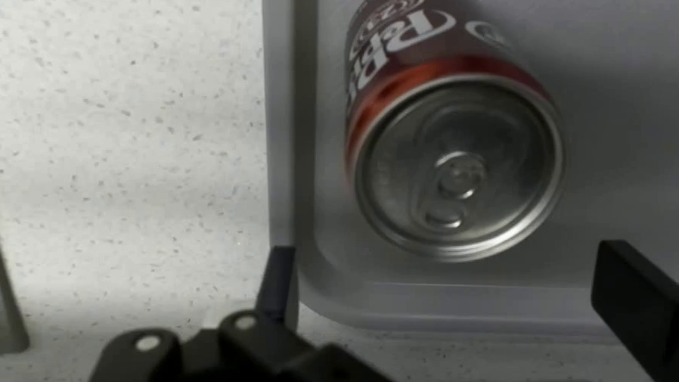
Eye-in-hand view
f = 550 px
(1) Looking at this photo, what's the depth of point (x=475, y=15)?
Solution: 6.6 inches.
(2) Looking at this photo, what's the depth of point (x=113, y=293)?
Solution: 11.7 inches.
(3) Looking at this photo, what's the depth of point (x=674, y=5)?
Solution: 8.5 inches.
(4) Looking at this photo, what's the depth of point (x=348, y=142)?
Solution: 5.7 inches.
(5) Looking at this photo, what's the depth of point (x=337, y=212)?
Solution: 10.6 inches.
